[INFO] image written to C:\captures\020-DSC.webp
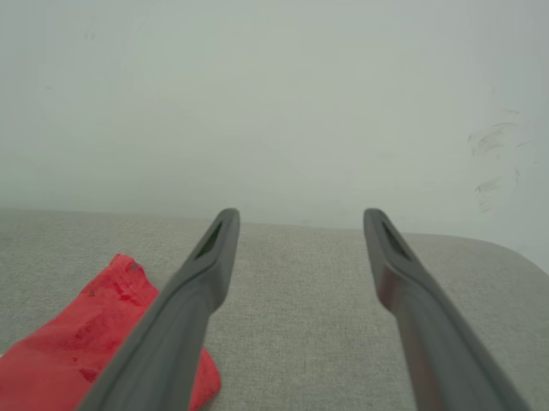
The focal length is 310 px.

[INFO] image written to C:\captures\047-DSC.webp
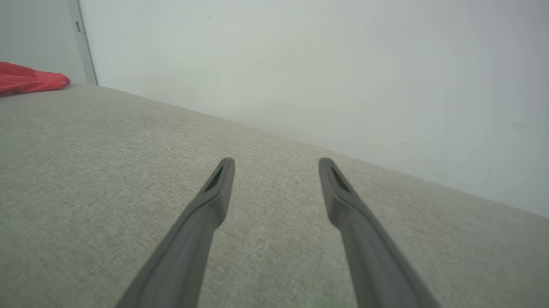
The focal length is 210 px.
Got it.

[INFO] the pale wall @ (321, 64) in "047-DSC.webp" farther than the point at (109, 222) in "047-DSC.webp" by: 29.8 cm
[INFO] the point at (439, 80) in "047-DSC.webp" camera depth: 35.4 cm
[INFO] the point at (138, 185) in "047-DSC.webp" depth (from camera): 16.3 cm
